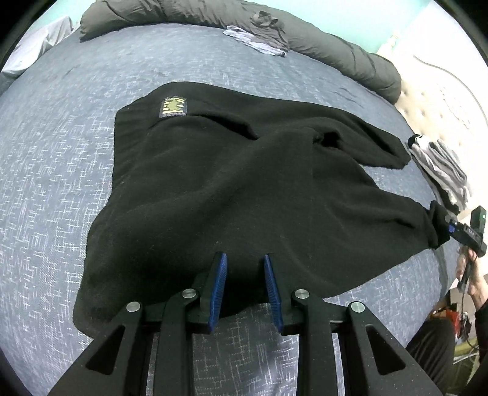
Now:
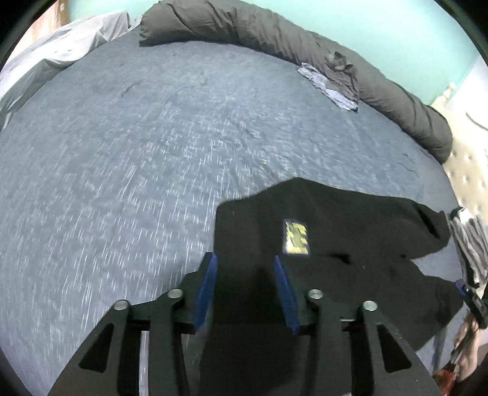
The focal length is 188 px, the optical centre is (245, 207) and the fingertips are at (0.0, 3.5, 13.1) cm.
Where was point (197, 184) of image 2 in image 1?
[111, 108]
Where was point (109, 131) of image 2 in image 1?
[53, 100]
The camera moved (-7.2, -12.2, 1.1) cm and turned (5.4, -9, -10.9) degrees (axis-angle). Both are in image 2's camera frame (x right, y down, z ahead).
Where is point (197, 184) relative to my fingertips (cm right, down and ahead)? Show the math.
In image 1: (111, 108)
Lens distortion: too large to triangulate
Depth: about 21.5 cm
Right of the camera = (x - centre x) * depth / focal length = (197 - 245) * 21.5 / 188 = -5.5 cm
Down from the camera = (y - centre y) * depth / focal length = (184 - 207) * 21.5 / 188 = -2.6 cm
Offset = (right, down, depth) - fingertips = (-5.5, -2.6, 21.5) - (0.0, 3.5, 13.1) = (-5.5, -6.1, 8.4) cm
If I closed now, would that point be between the fingertips? no
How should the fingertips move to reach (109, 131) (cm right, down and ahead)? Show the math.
In image 1: (53, 100)
Lens distortion: too large to triangulate
Depth: about 21.2 cm
Right of the camera: about -20.3 cm
Down from the camera: about -11.5 cm
Offset = (right, down, depth) - fingertips = (-20.3, -11.5, 21.2) - (0.0, 3.5, 13.1) = (-20.3, -15.0, 8.1) cm
If I closed now, would that point be between the fingertips? no
